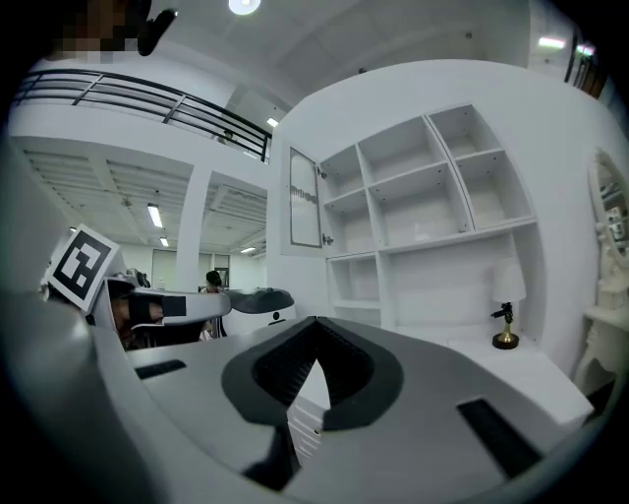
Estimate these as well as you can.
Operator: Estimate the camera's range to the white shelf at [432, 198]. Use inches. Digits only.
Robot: 27.2
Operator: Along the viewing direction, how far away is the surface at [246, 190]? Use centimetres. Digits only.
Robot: 196.6
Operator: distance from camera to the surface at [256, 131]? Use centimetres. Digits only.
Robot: 219.9
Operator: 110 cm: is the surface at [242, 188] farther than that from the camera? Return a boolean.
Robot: True
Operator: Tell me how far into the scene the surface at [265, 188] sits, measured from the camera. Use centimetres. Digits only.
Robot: 200.1
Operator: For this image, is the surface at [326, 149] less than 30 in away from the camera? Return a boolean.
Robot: False
